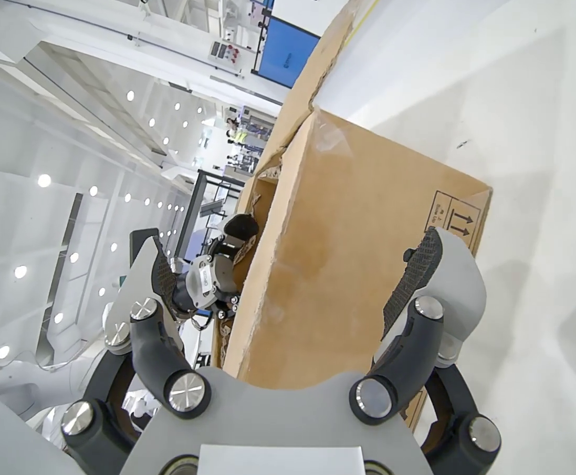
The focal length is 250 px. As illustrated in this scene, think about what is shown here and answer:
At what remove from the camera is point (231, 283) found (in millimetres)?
357

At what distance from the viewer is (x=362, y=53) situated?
7.959 feet

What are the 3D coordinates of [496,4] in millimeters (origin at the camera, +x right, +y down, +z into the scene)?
(908, -1003, 921)

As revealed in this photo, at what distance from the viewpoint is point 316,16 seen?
111.74 inches

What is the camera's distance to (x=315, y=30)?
10.024 feet

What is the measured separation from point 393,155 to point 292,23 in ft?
12.95

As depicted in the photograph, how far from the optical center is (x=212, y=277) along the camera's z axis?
341 millimetres

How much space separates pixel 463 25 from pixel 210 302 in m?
1.71

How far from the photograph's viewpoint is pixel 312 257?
0.17m

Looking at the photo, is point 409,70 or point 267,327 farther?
point 409,70

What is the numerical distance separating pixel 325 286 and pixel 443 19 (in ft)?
6.21

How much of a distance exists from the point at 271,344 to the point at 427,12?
2.19m

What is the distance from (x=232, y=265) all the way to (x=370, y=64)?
2.55 m

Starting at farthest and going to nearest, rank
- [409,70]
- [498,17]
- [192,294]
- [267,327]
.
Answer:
[409,70]
[498,17]
[192,294]
[267,327]

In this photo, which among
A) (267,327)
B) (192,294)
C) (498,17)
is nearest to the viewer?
(267,327)

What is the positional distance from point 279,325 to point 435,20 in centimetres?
201.9

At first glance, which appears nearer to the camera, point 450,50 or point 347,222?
point 347,222

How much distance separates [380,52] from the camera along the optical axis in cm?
201.4

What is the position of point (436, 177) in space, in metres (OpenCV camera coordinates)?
(0.111, -0.045, 0.185)

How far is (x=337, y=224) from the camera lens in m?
0.17

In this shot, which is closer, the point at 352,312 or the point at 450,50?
the point at 352,312

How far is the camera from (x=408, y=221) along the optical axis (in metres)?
0.18

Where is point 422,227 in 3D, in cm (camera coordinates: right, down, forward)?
(10.0, -0.7, 18.8)
